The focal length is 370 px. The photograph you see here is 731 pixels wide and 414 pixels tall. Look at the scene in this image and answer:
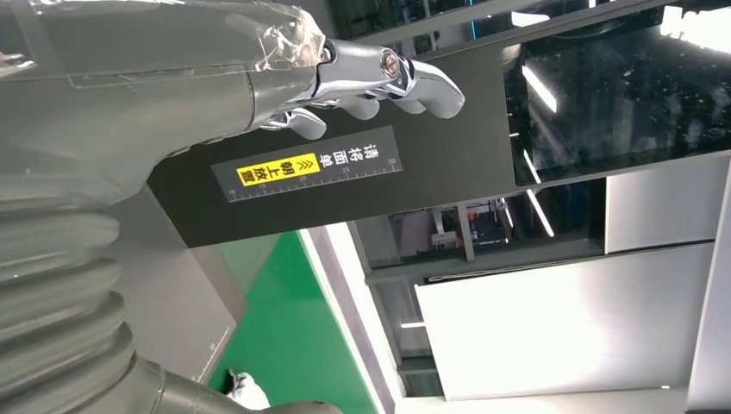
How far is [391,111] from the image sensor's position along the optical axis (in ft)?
1.082

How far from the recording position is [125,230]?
0.382 m
